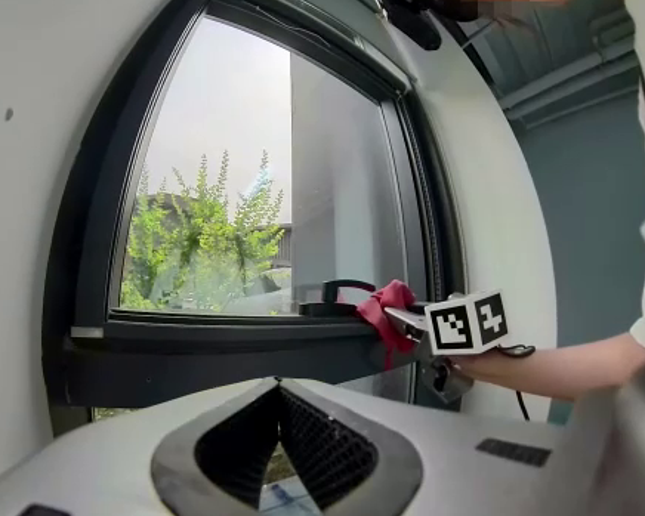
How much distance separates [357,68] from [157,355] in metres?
0.846

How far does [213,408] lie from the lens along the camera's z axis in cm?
6.8

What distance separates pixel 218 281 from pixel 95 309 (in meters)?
0.195

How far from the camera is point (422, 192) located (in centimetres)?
62.0

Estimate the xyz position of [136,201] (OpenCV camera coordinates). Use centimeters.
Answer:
(-25.7, -8.5, 24.3)

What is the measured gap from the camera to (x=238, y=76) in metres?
0.402

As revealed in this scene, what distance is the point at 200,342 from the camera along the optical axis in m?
0.194

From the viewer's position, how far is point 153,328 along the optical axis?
16.6cm

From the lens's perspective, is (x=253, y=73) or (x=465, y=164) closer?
(x=253, y=73)

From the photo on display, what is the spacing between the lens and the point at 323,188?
1.761 ft

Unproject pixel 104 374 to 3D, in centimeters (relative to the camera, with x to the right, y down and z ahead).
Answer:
(-20.5, 11.4, 13.4)

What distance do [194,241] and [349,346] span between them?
0.294 meters

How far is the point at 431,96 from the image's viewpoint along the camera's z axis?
67.3 centimetres

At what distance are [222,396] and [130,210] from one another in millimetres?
287

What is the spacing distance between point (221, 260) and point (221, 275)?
25mm

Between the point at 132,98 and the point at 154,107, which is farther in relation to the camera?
the point at 154,107

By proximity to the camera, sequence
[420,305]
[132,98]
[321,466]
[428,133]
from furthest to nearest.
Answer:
[428,133] → [420,305] → [132,98] → [321,466]

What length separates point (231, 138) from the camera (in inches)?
14.66

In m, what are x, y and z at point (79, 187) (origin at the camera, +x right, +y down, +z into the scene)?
(-0.218, -0.071, 0.126)

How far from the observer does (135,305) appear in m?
0.221

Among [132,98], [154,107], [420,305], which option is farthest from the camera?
[420,305]

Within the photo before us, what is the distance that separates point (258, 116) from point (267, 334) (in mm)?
442
